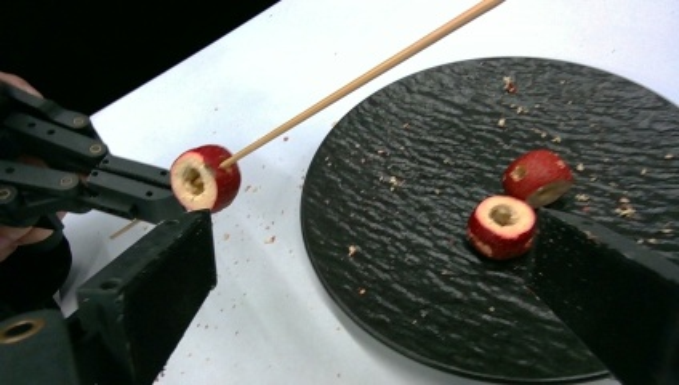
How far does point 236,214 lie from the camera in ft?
0.843

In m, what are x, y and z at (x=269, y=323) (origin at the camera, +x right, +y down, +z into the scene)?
(-0.039, 0.074, 0.197)

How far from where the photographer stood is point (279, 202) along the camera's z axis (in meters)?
0.251

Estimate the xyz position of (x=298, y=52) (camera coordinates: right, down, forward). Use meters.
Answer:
(-0.044, -0.152, 0.377)

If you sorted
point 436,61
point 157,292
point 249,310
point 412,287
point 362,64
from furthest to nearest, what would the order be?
1. point 362,64
2. point 436,61
3. point 249,310
4. point 412,287
5. point 157,292

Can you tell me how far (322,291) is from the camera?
19.9 centimetres

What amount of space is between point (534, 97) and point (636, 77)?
71 millimetres

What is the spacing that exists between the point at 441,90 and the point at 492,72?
0.036 meters

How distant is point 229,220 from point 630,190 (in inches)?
9.40

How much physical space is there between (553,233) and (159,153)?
0.342m

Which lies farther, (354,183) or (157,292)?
(354,183)

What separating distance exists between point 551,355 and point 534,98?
0.157 m

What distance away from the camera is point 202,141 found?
326mm

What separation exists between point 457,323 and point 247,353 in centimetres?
11.3

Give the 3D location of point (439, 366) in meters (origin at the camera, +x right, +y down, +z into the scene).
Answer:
(0.041, 0.070, 0.139)

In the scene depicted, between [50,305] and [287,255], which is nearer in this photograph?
[287,255]

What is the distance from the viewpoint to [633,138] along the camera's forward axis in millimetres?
182

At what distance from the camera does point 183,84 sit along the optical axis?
1.336 ft

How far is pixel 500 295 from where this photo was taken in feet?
0.518

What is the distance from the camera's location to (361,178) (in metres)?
0.225

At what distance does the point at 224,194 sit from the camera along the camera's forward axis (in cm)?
14.4

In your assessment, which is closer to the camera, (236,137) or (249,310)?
(249,310)

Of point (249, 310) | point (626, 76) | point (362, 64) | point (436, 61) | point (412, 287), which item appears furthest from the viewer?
point (362, 64)
